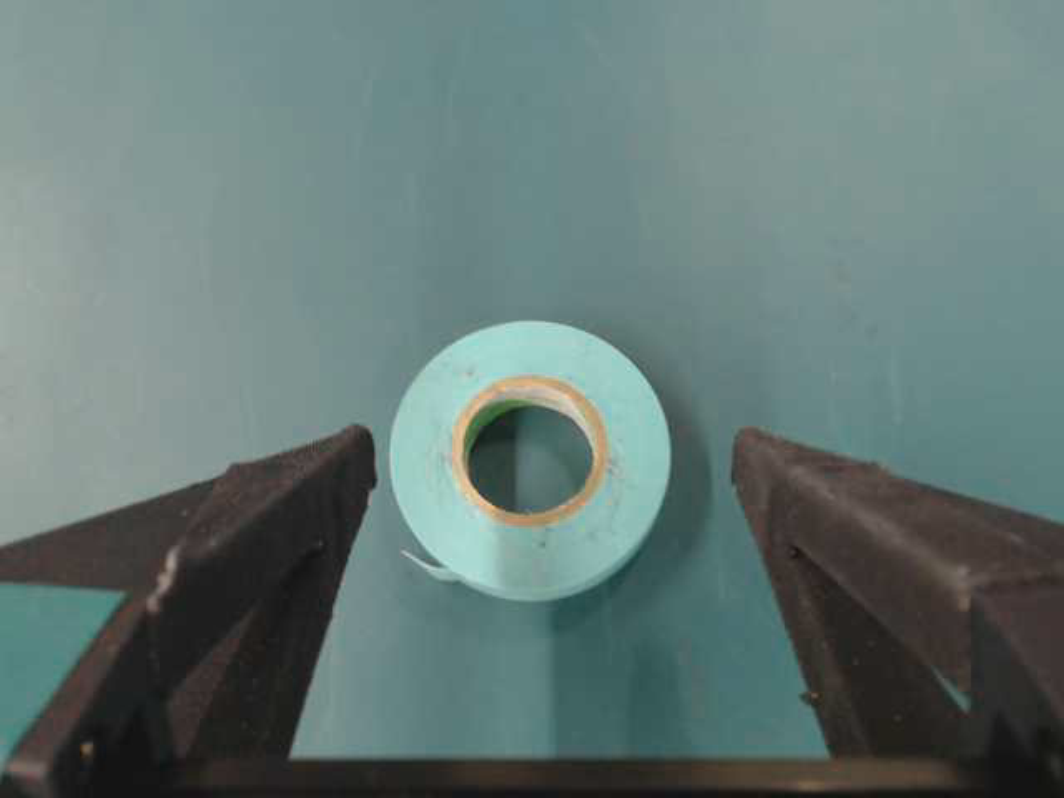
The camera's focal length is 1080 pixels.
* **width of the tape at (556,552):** 5 cm
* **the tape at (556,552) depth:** 20 cm
